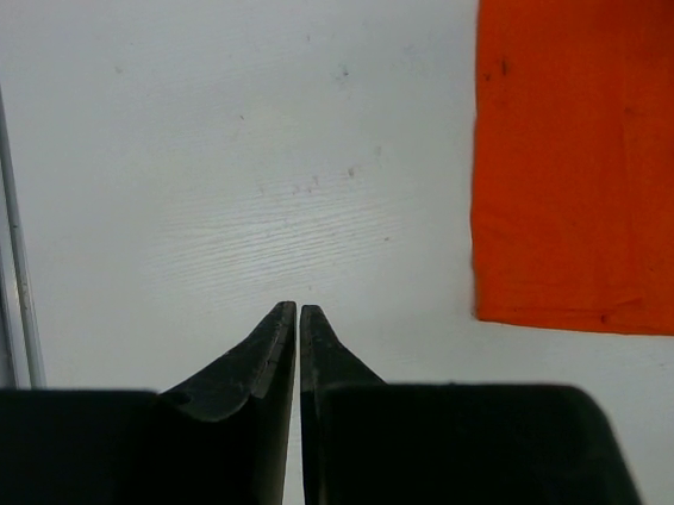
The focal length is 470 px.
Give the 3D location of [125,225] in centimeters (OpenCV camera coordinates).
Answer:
(-17.5, -2.2, 37.7)

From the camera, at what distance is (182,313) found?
0.37 m

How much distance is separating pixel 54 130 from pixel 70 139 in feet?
0.06

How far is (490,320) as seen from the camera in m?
0.39

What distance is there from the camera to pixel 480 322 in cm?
38.8

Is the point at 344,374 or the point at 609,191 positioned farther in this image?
the point at 609,191

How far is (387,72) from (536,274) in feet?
0.69

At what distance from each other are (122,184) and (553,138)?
0.36 metres

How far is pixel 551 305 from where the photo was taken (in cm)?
38.7

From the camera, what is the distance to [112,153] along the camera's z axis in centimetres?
38.1

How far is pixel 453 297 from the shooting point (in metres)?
0.39

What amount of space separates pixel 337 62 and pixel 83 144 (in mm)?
225

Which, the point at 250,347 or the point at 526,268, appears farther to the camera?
the point at 526,268

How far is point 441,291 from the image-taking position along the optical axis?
1.273ft

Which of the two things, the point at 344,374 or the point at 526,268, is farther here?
the point at 526,268

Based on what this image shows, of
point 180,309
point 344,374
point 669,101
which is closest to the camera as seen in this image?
point 344,374

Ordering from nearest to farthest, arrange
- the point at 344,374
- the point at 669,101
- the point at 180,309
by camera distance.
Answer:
1. the point at 344,374
2. the point at 180,309
3. the point at 669,101

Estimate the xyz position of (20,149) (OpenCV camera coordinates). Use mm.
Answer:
(-266, -87, 377)

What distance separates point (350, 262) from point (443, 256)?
0.08 meters

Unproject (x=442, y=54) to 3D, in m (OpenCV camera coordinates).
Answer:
(0.090, -0.170, 0.405)

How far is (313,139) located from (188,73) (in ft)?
0.40

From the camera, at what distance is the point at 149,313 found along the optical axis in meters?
0.37

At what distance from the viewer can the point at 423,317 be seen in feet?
1.26
